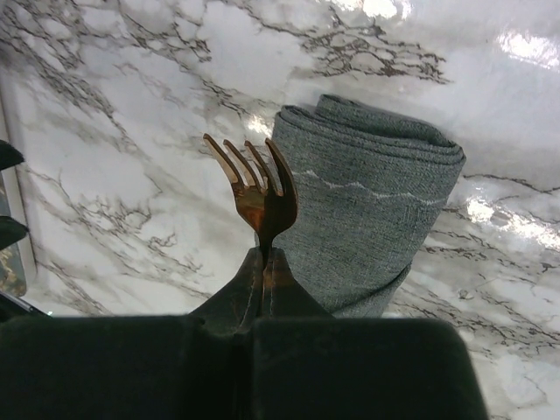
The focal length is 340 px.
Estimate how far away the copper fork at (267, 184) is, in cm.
12.6
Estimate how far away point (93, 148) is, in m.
0.257
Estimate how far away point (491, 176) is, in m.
0.163
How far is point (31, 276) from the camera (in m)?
0.368
